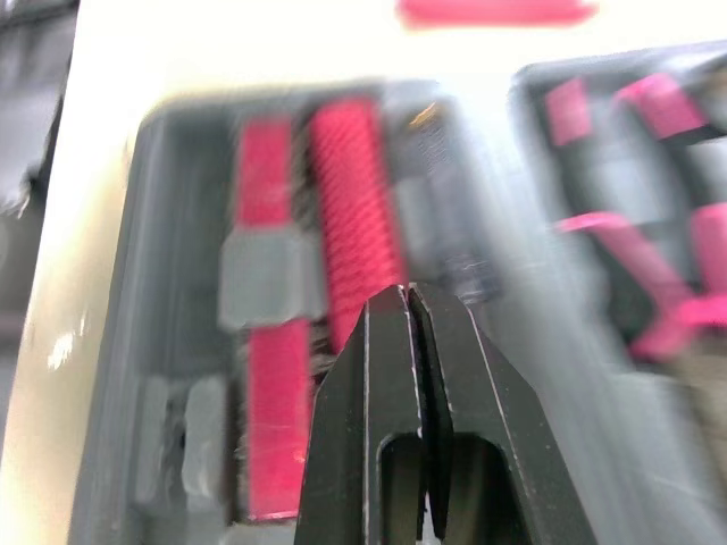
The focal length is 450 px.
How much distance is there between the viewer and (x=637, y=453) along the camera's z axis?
98 mm

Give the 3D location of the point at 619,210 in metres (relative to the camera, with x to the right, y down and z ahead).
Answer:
(0.072, -0.019, 0.125)

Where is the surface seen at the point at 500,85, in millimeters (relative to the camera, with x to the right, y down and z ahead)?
(46, -64, 147)

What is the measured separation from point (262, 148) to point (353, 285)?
0.056m

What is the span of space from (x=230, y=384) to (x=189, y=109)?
9.5 cm

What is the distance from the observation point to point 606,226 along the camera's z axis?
0.122 metres

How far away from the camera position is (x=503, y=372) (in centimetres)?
6.5

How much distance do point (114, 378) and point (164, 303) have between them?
0.023 m

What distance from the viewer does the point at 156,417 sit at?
0.355ft

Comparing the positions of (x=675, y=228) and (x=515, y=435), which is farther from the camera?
(x=675, y=228)

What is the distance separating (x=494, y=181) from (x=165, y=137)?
0.107 m

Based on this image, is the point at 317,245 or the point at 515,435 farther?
the point at 317,245

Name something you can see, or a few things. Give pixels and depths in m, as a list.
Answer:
- pink ribbed handle [354, 217]: 0.128 m

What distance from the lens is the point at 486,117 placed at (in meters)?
0.141

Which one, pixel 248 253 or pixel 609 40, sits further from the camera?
pixel 609 40

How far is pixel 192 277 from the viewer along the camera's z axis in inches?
4.98

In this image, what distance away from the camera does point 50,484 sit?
0.364ft

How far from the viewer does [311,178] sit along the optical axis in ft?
0.448
